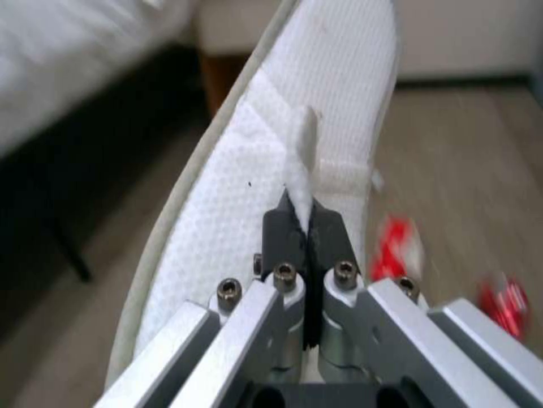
(1) Quick one: the spot at pixel (374, 229) nearer the lens than the spot at pixel (419, 155)?
Solution: yes
(2) Quick one: the spot at pixel (21, 201) nearer the lens than the spot at pixel (124, 259)?
Solution: yes
(3) Quick one: the spot at pixel (520, 156) nearer the lens than the spot at pixel (31, 226)?
Solution: no
